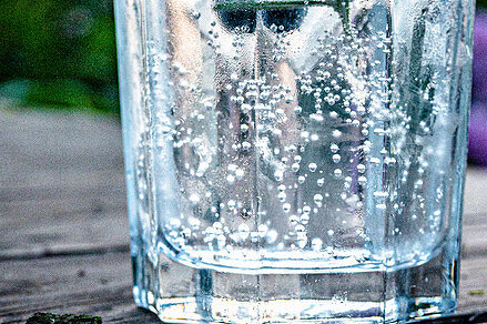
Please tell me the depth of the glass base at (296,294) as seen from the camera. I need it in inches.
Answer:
13.5
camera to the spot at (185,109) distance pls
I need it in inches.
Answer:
13.9
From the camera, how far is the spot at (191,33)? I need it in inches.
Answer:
14.0
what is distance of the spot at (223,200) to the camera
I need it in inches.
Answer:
13.7
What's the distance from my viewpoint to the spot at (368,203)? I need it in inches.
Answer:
13.6
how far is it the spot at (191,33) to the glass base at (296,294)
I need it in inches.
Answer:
2.2
